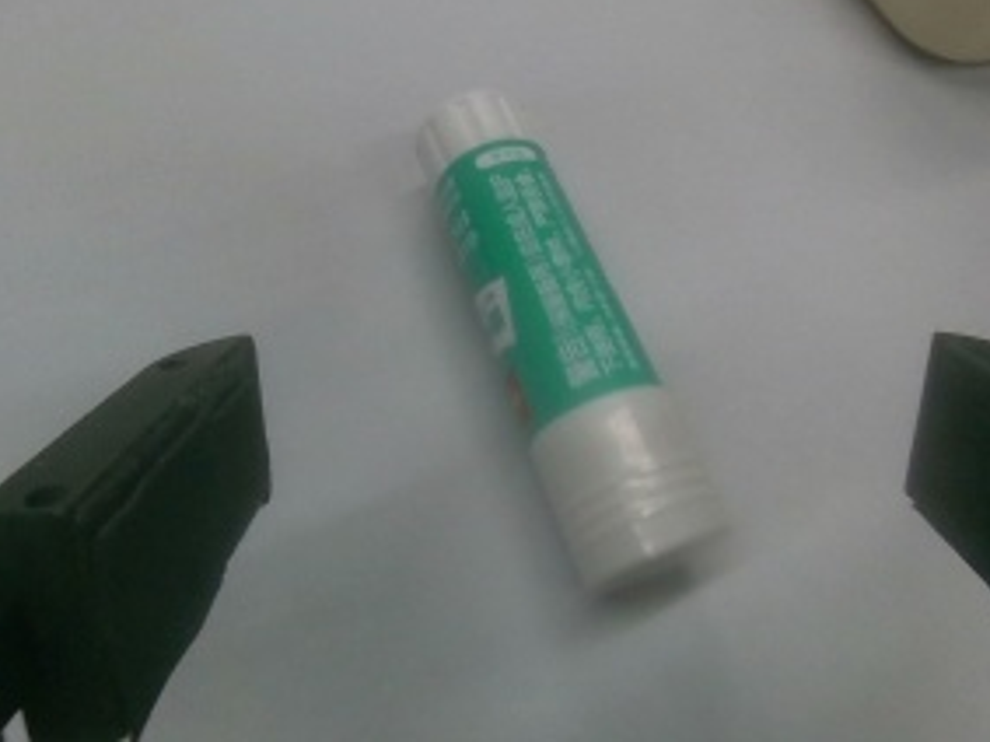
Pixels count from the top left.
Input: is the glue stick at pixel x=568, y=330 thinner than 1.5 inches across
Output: Yes.
